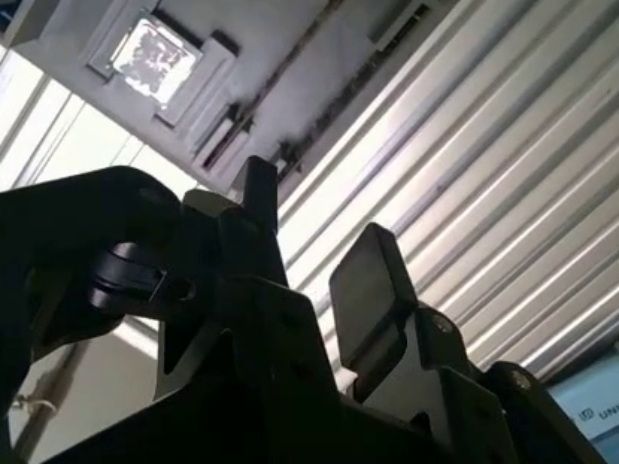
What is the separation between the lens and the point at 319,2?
301 millimetres

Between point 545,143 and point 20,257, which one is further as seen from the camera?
point 545,143

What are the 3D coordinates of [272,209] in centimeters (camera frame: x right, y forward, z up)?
(-0.8, 12.4, 0.5)

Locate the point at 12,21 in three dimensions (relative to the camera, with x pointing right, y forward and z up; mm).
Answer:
(-138, 268, 98)

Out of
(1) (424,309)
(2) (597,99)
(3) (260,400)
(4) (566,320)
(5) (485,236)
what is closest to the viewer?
(3) (260,400)

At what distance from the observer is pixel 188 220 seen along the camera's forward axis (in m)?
0.110

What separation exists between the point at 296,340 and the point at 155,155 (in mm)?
279

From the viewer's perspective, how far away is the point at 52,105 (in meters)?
0.330

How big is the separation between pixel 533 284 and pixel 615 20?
16.4 cm

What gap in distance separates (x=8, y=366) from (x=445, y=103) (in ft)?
0.997

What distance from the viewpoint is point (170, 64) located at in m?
0.303

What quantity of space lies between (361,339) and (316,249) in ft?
0.803

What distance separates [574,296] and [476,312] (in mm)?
65

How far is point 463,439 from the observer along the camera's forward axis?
83 millimetres

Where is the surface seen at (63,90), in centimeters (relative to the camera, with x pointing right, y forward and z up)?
(-13.8, 32.6, 7.9)

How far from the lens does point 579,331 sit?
407mm

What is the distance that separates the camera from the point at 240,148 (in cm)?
33.2

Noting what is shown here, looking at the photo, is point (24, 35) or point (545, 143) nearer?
point (24, 35)

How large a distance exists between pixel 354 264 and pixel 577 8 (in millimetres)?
243

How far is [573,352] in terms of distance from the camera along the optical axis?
41.4cm

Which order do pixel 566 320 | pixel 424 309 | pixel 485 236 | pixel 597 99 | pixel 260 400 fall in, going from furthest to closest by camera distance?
pixel 566 320
pixel 485 236
pixel 597 99
pixel 424 309
pixel 260 400

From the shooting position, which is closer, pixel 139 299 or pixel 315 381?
pixel 315 381

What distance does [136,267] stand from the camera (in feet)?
0.318
